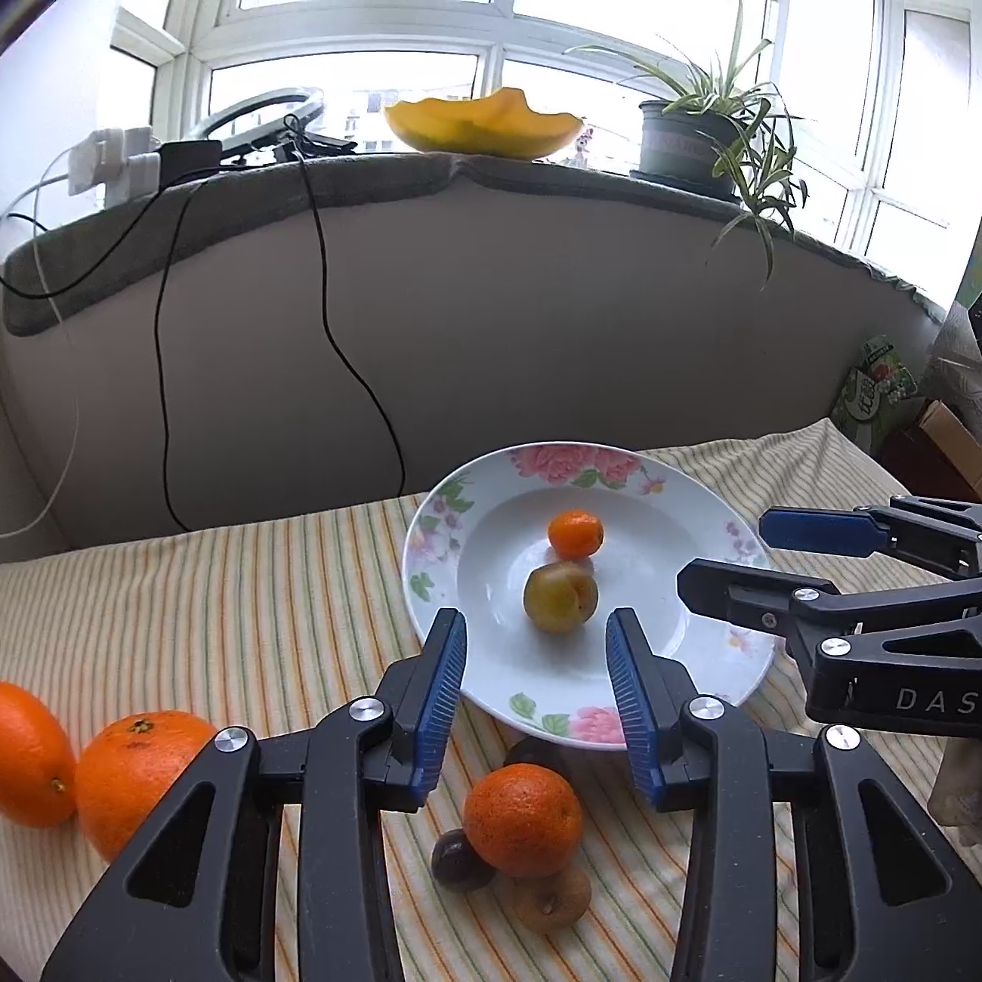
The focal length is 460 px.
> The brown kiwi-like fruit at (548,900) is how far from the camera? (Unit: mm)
Close to 106mm.
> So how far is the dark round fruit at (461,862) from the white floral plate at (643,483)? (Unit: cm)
Best guess: 21.2cm.
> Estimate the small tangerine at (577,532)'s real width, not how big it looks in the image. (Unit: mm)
It measures about 28mm.
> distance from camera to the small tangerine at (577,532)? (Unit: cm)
Approximately 23.0cm.
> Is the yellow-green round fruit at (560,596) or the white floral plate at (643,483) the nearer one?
It looks like the yellow-green round fruit is nearer.
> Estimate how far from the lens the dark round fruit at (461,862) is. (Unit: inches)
About 4.5in.
